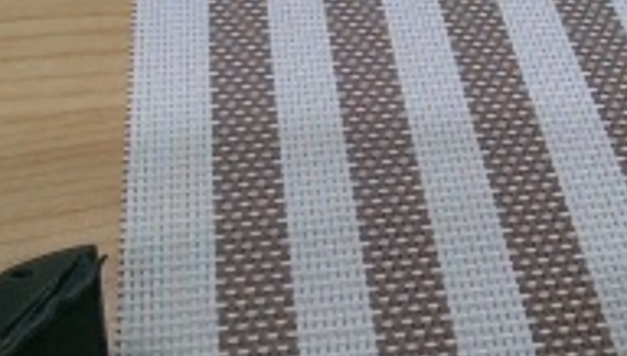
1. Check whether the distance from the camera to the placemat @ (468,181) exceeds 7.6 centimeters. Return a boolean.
True
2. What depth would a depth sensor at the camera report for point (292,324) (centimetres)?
That's 10.3 centimeters.
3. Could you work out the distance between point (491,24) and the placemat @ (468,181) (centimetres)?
Somewhere around 3.8 centimeters.
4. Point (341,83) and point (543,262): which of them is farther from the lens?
Probably point (341,83).
